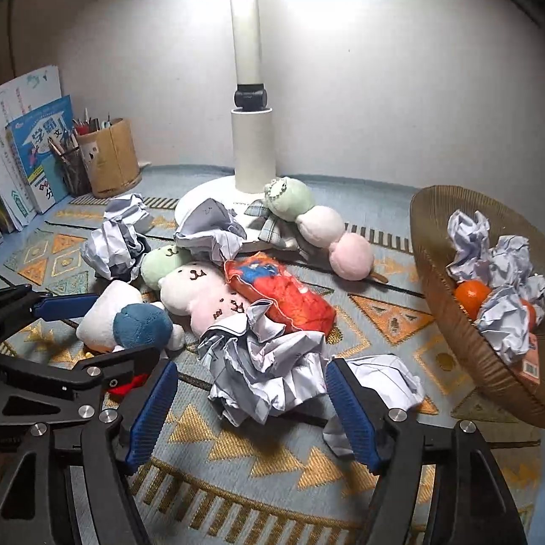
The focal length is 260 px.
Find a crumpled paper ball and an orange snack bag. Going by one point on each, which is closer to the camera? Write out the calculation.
Crumpled paper ball: pixel (264, 372), depth ≈ 11.5 cm
Orange snack bag: pixel (281, 296), depth ≈ 16.5 cm
Comparison: 11.5 < 16.5
Closer to the camera: crumpled paper ball
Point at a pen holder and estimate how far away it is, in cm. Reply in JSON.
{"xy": [112, 165], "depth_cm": 32.9}
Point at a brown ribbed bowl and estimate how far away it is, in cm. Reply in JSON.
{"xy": [454, 317], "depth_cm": 10.9}
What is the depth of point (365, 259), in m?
0.197
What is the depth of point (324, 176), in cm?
31.7
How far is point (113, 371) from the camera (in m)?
0.118
